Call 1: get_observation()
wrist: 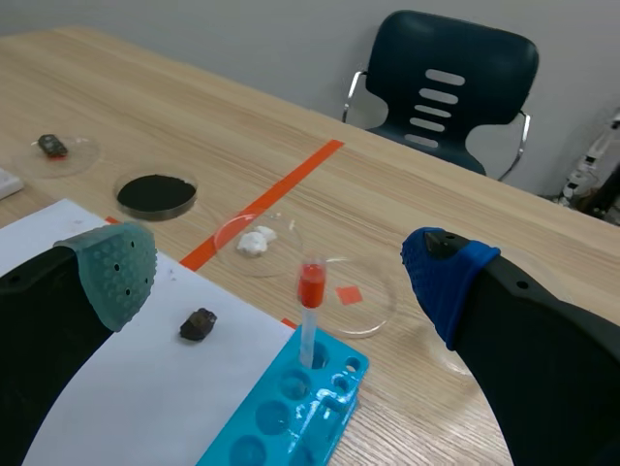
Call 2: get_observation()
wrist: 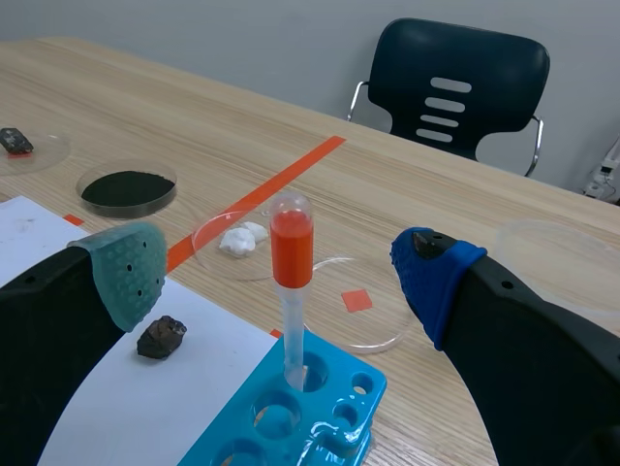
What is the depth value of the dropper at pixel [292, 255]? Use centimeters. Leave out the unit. 10.4
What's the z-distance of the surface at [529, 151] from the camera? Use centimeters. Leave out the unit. 136.1
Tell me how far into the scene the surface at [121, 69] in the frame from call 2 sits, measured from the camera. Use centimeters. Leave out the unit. 64.8
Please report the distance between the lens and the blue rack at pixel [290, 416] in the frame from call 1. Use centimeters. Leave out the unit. 20.3
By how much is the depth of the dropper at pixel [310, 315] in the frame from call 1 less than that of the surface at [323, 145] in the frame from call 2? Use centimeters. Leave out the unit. 31.1
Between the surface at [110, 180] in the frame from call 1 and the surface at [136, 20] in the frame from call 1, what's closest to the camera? surface at [110, 180] in the frame from call 1
